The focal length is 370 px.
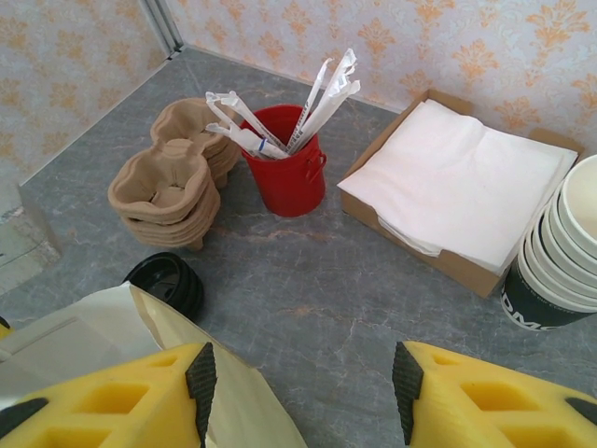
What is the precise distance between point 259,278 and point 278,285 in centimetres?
2.6

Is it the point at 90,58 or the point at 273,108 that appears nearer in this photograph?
the point at 273,108

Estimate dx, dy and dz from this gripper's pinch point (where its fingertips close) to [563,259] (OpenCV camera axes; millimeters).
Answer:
(186, -8, 164)

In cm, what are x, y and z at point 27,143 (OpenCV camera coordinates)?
(-51.7, -14.6, 67.9)

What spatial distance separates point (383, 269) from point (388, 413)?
15.5 centimetres

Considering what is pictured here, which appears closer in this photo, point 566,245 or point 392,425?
point 566,245

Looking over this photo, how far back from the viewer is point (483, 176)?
43.9cm

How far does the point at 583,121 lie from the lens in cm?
44.6

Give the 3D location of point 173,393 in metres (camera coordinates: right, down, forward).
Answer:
(-0.024, 0.032, 0.068)

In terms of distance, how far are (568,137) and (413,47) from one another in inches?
9.28

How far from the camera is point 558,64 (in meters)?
0.416

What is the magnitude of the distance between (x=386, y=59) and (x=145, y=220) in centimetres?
41.0

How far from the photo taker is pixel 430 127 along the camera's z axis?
0.487m

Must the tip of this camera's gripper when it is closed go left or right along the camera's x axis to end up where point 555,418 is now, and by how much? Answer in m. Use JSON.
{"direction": "right", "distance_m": 0.040}

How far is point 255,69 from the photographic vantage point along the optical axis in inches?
27.40

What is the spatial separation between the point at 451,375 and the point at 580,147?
0.479m

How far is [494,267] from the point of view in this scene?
353 mm

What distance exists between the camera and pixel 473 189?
17.00 inches

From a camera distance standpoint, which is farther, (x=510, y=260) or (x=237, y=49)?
(x=237, y=49)

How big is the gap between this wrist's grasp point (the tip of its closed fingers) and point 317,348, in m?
0.326

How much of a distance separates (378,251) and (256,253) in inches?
6.18

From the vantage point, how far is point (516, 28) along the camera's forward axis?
413 millimetres

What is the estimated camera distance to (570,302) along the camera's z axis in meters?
0.284

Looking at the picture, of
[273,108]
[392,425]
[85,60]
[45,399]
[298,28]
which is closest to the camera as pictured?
[45,399]

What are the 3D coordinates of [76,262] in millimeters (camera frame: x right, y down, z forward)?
(-322, 60, 517)

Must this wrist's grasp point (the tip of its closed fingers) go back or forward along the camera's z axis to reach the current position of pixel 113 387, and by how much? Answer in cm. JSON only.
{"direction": "back", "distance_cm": 2.3}

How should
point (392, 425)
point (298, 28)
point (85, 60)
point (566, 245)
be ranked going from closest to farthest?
point (566, 245), point (392, 425), point (298, 28), point (85, 60)
